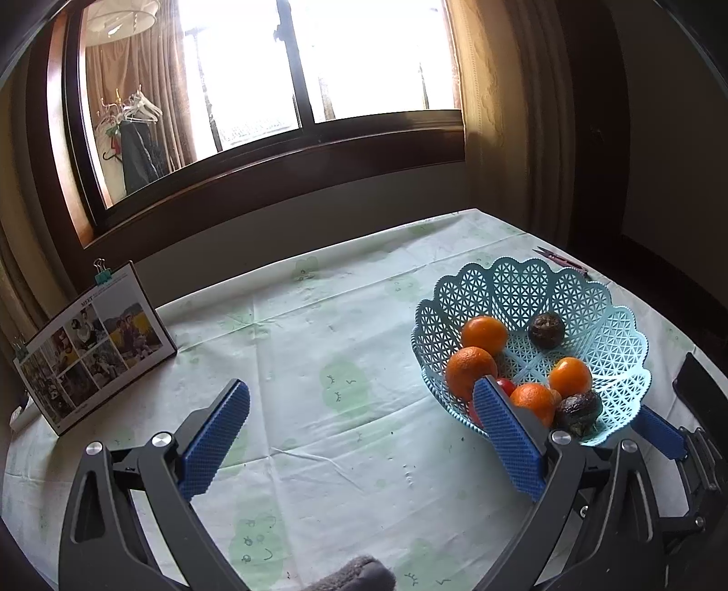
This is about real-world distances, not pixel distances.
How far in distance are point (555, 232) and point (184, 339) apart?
3.745ft

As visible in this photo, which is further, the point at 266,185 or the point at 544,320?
the point at 266,185

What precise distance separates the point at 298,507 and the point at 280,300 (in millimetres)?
275

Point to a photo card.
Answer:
[91,346]

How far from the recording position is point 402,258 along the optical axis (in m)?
0.418

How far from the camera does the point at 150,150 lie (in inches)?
45.78

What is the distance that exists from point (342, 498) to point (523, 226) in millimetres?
872

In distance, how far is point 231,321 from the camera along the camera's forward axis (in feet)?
1.175

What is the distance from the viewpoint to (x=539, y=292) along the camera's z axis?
0.259m

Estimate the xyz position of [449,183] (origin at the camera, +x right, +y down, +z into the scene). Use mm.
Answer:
(275, -363, 785)

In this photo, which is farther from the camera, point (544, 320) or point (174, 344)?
point (174, 344)

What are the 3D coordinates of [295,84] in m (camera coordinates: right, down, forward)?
(-0.183, -0.599, 0.590)

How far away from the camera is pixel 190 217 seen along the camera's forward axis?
0.589m

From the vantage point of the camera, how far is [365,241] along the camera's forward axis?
0.454 m

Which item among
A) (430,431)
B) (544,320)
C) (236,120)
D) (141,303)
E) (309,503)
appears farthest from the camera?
(236,120)

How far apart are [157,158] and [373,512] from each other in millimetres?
2058

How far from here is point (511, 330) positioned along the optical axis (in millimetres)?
261

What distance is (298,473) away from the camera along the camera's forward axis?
18.4 cm
